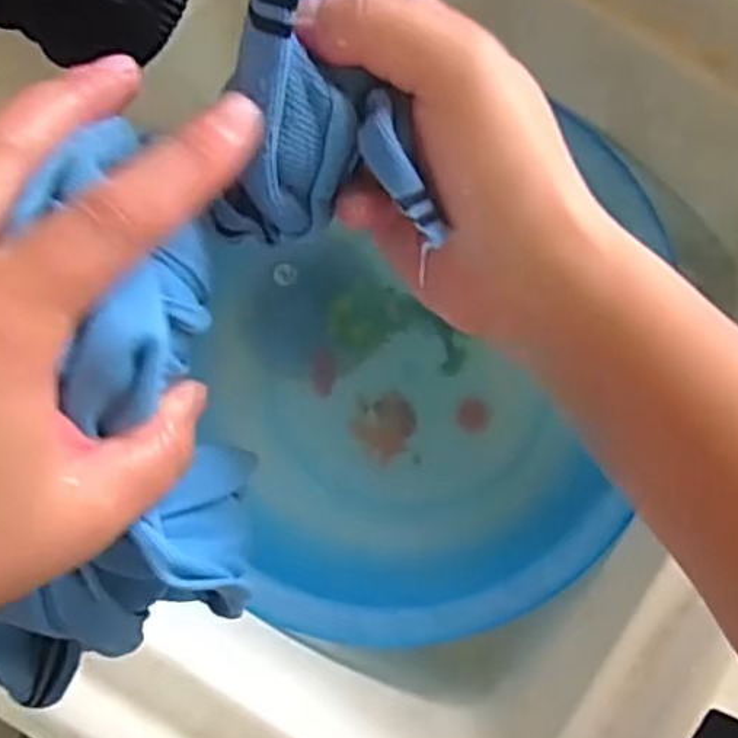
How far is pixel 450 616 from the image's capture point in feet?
1.607

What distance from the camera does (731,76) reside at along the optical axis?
425mm

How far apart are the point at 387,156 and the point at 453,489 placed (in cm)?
41.4

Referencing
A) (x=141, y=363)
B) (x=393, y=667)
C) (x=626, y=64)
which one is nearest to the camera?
(x=141, y=363)

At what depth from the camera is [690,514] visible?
227mm

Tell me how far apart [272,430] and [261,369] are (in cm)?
4.6

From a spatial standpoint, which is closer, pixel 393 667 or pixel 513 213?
pixel 513 213

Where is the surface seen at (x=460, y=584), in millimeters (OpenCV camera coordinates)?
(58, 136, 490)

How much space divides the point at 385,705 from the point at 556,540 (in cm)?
14.3

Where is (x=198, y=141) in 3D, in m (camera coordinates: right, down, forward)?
(-0.038, -0.051, 0.203)

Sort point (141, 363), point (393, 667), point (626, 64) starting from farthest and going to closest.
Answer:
point (393, 667) > point (626, 64) > point (141, 363)

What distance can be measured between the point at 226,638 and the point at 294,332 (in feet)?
0.780

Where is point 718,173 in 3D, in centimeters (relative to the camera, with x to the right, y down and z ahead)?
(22.0, -12.1, 49.2)

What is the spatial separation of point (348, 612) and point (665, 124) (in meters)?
0.358

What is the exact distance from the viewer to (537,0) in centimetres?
48.0

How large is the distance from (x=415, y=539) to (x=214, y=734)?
0.163 meters

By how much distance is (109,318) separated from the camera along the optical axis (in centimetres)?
20.1

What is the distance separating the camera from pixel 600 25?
0.461 meters

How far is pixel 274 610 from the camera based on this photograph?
51.0cm

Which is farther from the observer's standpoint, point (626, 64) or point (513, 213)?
point (626, 64)

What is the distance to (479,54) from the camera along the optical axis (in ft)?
0.690

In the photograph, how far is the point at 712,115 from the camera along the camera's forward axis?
45.6 centimetres
